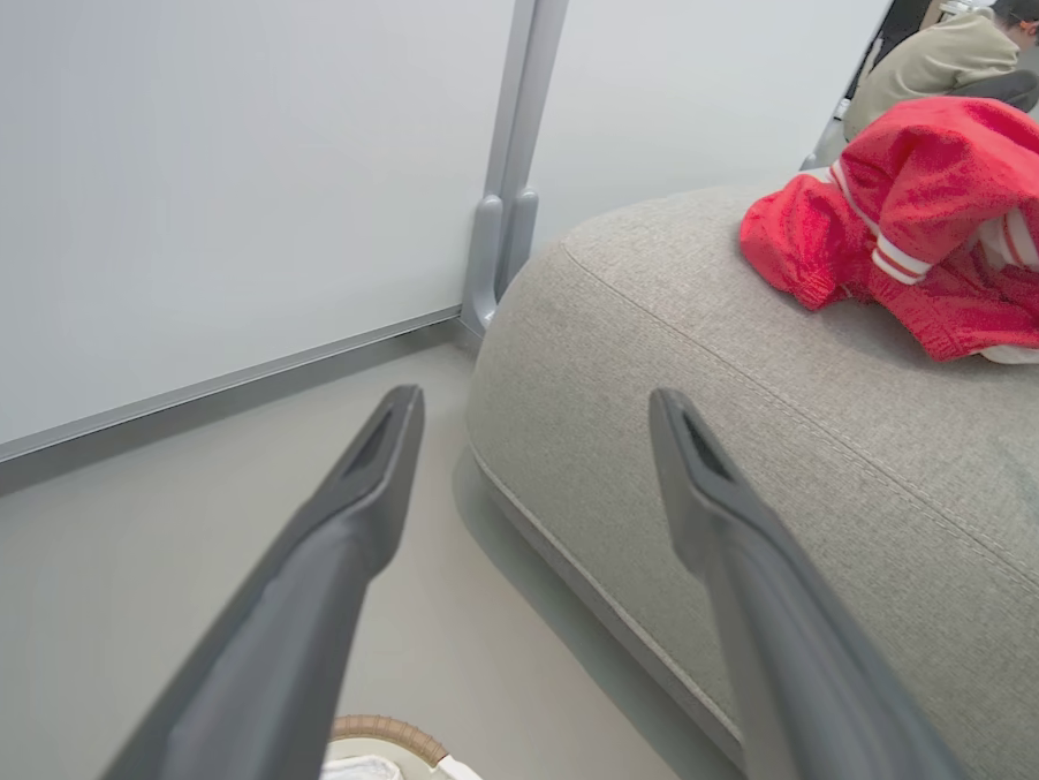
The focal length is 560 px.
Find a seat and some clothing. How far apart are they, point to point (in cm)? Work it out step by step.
Seat: pixel (819, 497), depth ≈ 30.8 cm
Clothing: pixel (957, 224), depth ≈ 28.4 cm
Gap in the image plane ≈ 15.8 cm
Depth gap = 30.8 - 28.4 = 2.4 cm
Total distance = sqrt(gap in the image plane^2 + depth gap^2) = sqrt(15.8^2 + 2.4^2) = 16.0 cm
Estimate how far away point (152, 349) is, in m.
0.510
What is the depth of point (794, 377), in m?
0.334
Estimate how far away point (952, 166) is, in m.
0.282
